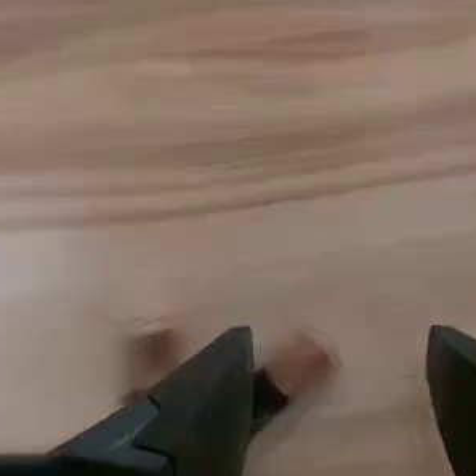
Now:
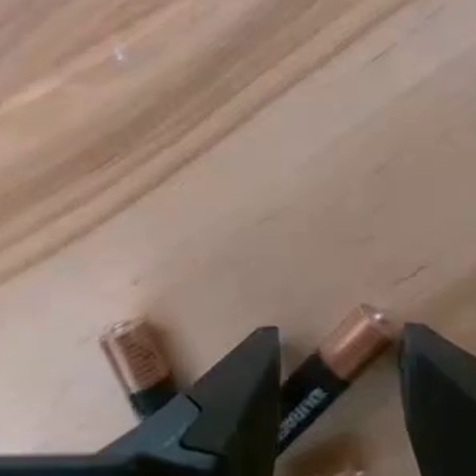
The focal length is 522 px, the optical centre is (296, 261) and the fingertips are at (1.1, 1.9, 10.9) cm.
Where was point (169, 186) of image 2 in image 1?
[239, 215]
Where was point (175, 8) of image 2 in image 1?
[345, 66]
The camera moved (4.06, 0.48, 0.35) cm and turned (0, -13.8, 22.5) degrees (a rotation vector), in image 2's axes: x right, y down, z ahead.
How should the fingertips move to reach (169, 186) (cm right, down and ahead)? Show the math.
In image 1: (239, 215)
Lens distortion: small
With the camera's turn undone = (239, 215) rotated by (0, 13.8, -22.5) degrees = (349, 216)
Shift in x = 349 − 169 = 180 px
Pixels from centre = 349 − 296 = 53 px
Depth = (focal length × move right − pixels from centre × move ahead) / shift = (522 × 4.06 − 53 × 0.35) / 180 = (2119.32 − 18.55) / 180 = 2100.77 / 180 = 11.7 cm
Right of the camera = (x − centre x) × depth / focal length = (169 − 296) × 11.7 / 522 = -2.8 cm
Down from the camera = (y − centre y) × depth / focal length = (186 − 261) × 11.7 / 522 = -1.7 cm
Offset = (right, down, depth) − fingertips = (-2.8, -1.7, 11.7) − (1.1, 1.9, 10.9) = (-3.9, -3.6, 0.8) cm
Would the fingertips close on that exact spot? no
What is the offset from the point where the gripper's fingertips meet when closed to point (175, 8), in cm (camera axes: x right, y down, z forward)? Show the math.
In image 1: (345, 66)
Lens distortion: small
With the camera's turn undone = (345, 66) rotated by (0, 13.8, -22.5) degrees = (390, 30)
Shift in x = 390 − 175 = 215 px
Pixels from centre = 390 − 296 = 94 px
Depth = (focal length × move right − pixels from centre × move ahead) / shift = (522 × 4.06 − 94 × 0.35) / 215 = (2119.32 − 32.9) / 215 = 2086.42 / 215 = 9.7 cm
Right of the camera = (x − centre x) × depth / focal length = (175 − 296) × 9.7 / 522 = -2.2 cm
Down from the camera = (y − centre y) × depth / focal length = (8 − 261) × 9.7 / 522 = -4.7 cm
Offset = (right, down, depth) − fingertips = (-2.2, -4.7, 9.7) − (1.1, 1.9, 10.9) = (-3.3, -6.6, -1.2) cm
Would the fingertips close on that exact spot? no
